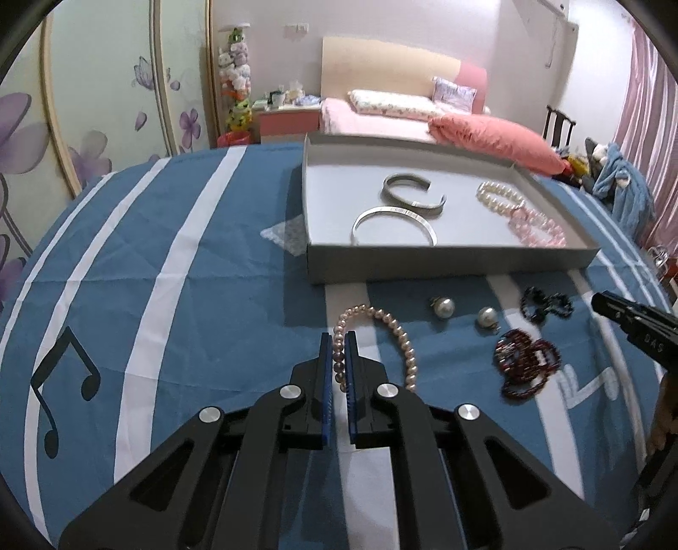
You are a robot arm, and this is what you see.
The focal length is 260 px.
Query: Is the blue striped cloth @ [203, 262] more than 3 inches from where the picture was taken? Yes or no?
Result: Yes.
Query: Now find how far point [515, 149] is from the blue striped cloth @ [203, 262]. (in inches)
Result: They're about 53.6 inches apart.
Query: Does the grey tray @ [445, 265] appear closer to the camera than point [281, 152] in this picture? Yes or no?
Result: Yes.
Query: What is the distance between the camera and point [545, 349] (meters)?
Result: I'd say 0.139 meters.
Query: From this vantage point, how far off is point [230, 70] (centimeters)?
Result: It's roughly 130.2 centimeters from the lens.
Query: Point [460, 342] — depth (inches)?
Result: I'd estimate 5.7 inches.
